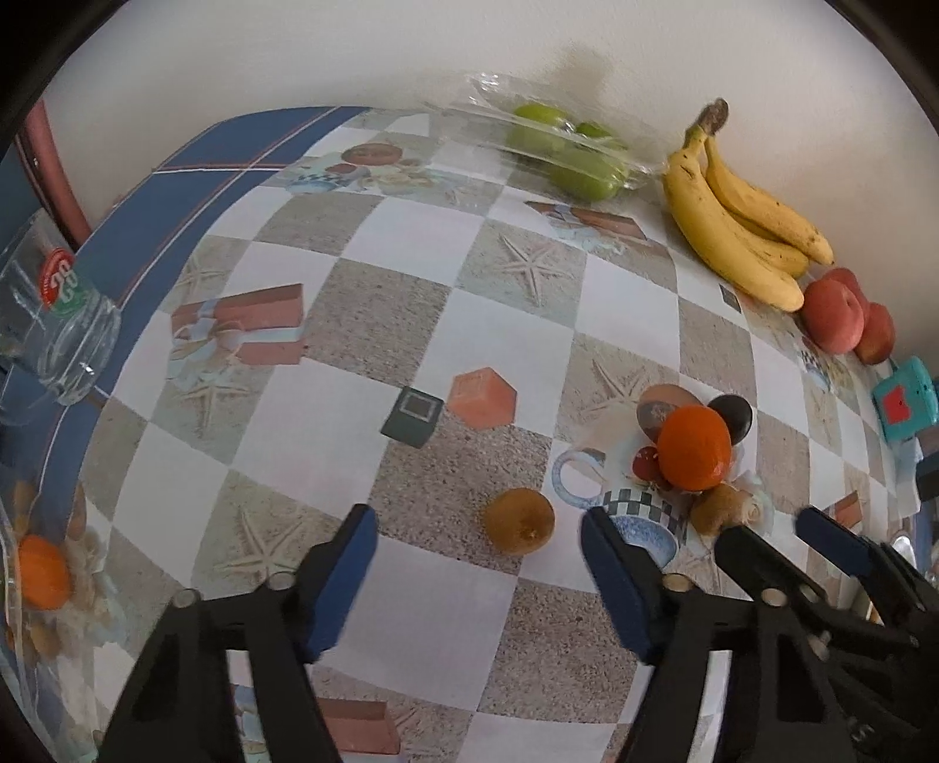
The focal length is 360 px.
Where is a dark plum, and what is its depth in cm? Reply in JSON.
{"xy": [730, 412], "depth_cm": 15.1}
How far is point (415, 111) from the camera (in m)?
0.279
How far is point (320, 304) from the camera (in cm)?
16.8
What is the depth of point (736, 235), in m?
0.206
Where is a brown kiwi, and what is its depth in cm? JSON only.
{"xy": [518, 522], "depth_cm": 12.2}
